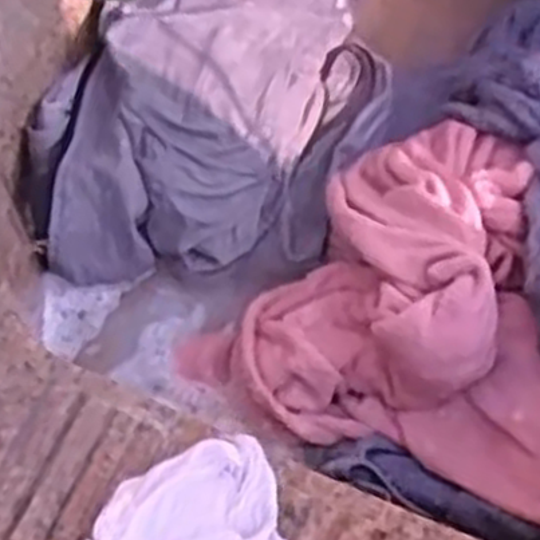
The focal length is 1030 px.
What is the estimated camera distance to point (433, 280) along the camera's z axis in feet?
1.956

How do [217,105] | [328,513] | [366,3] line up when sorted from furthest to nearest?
[366,3], [217,105], [328,513]

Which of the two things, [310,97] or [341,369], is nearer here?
[341,369]

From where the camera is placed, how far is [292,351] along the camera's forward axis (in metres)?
0.630

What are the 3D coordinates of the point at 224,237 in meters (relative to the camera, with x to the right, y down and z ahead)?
(-0.030, -0.021, 0.688)

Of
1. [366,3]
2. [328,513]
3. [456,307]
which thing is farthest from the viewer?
[366,3]

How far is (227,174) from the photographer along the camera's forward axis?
67.9cm

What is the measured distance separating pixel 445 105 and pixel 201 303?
0.216 metres

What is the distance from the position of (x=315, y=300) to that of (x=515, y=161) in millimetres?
157

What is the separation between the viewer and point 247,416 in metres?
0.654

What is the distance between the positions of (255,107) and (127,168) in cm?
9.1

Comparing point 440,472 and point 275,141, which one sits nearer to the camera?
point 440,472

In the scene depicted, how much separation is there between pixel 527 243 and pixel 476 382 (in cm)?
9.0

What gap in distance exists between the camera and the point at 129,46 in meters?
0.663

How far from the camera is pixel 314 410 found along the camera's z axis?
631mm

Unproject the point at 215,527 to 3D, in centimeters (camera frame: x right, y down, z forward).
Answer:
(-2.6, 12.3, 48.9)

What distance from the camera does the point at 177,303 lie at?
693mm

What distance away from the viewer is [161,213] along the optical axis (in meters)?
0.677

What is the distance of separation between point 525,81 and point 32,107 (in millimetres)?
316

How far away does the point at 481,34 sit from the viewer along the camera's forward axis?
761 millimetres

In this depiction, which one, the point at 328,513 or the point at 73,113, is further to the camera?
the point at 73,113

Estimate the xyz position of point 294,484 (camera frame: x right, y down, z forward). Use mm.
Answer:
(13, 112, 532)

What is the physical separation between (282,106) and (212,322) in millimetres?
148
